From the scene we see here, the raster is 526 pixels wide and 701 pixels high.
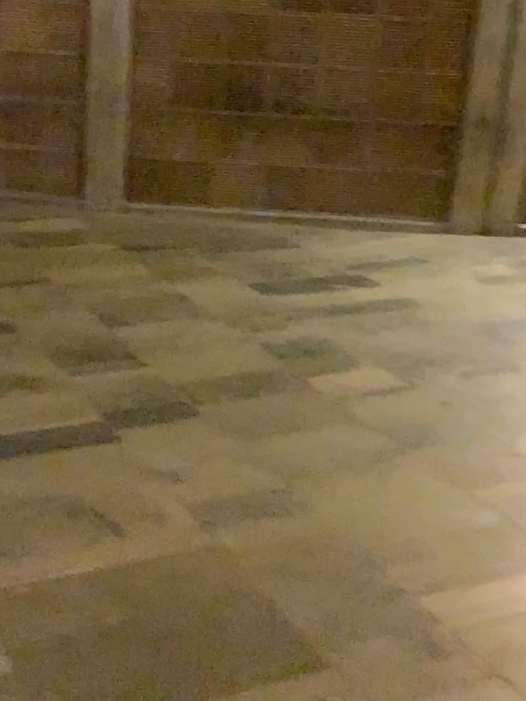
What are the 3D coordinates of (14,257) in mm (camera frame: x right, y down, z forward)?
(-1072, -396, 4847)

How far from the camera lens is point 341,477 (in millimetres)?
3193

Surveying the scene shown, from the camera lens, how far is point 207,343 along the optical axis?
13.5ft

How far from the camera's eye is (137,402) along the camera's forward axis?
11.8 ft

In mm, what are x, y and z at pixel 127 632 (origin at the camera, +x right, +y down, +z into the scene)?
(-286, 589, 2432)

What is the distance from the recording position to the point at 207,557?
2.74m

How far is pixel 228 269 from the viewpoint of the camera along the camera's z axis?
16.1 ft

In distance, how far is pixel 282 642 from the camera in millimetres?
2448

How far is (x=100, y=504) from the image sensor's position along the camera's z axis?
2.95 meters

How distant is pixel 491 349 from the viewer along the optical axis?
14.0 feet

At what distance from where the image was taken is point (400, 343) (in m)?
4.24
